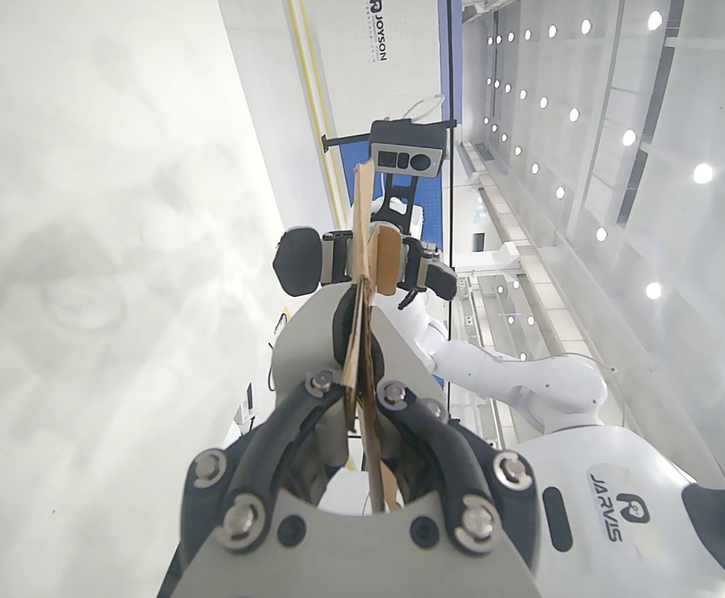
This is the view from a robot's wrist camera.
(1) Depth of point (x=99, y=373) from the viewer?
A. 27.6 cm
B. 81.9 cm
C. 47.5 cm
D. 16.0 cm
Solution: A
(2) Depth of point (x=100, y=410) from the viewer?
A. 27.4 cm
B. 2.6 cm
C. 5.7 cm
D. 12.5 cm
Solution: A
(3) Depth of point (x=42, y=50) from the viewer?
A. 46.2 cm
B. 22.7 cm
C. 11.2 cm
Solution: B
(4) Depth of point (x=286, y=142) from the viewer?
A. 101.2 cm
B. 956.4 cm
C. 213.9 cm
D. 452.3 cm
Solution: C
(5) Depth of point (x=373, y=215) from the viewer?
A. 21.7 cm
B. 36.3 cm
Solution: B
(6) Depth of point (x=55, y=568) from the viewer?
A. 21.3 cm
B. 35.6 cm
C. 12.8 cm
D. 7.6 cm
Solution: A
